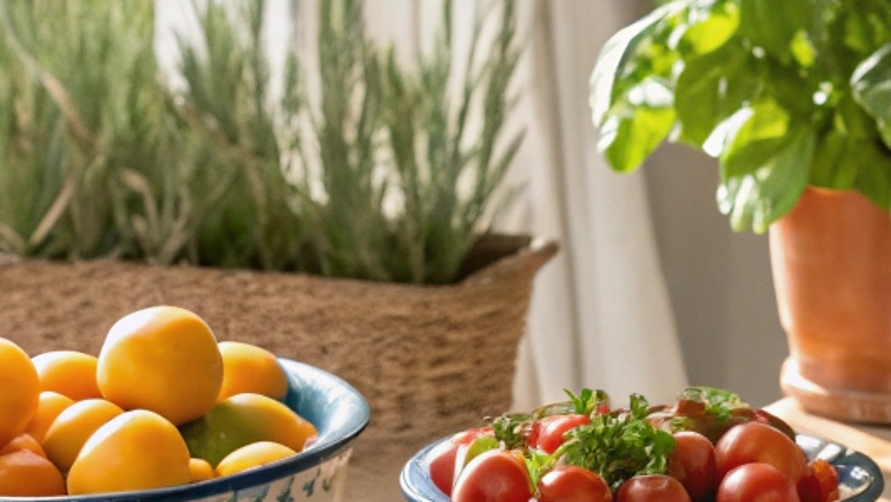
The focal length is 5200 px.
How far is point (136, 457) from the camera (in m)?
2.208
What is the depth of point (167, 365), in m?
2.280
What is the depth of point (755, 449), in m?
2.263
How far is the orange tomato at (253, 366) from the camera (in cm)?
235.7
